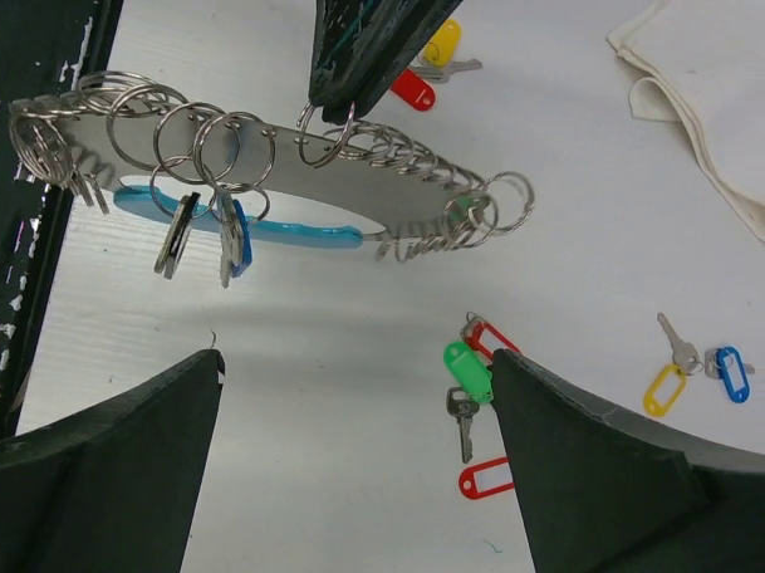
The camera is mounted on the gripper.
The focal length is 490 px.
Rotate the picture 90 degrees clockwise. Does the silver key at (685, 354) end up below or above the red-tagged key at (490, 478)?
below
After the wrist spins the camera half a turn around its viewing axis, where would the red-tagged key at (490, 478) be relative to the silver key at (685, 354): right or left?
right
